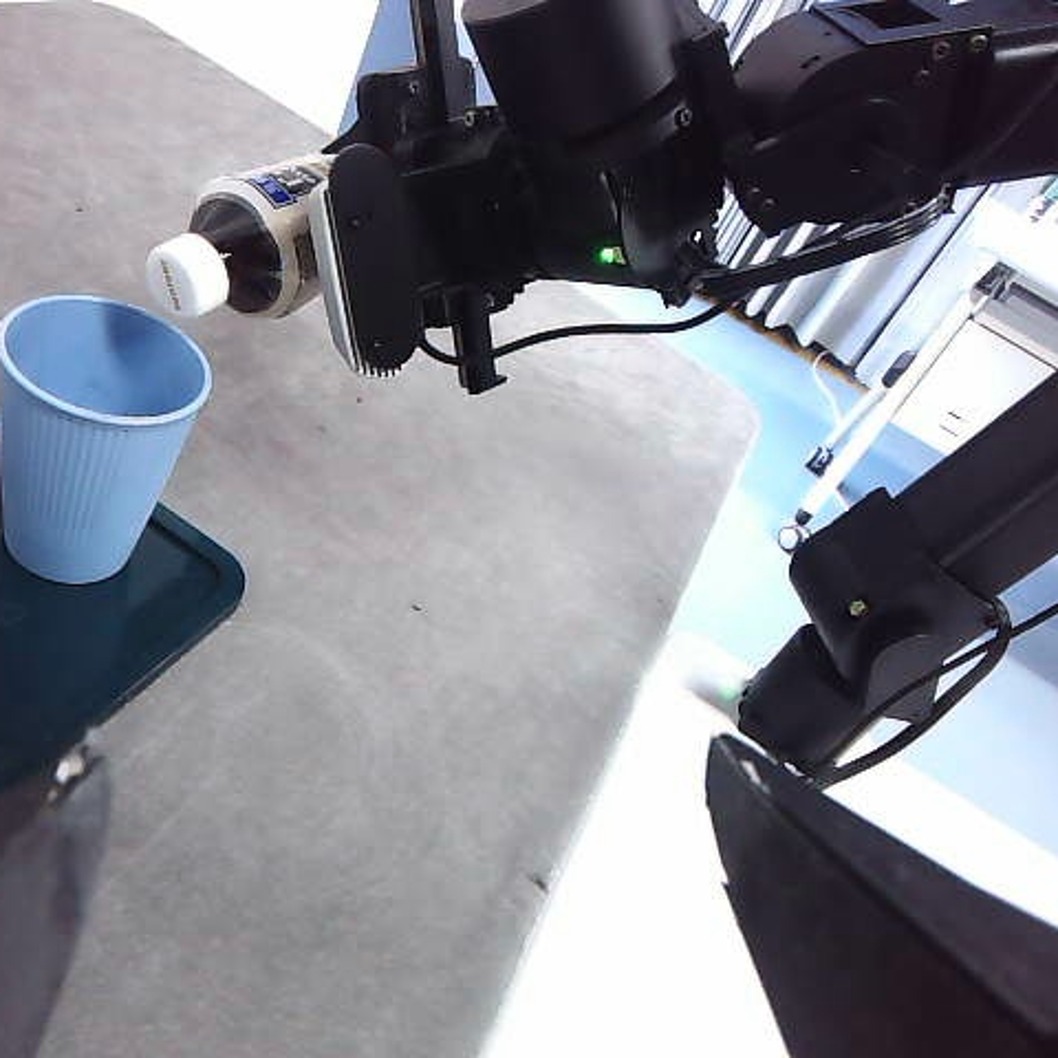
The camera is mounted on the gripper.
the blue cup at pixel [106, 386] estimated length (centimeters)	13
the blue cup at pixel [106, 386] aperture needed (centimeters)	8
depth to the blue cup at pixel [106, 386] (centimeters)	47
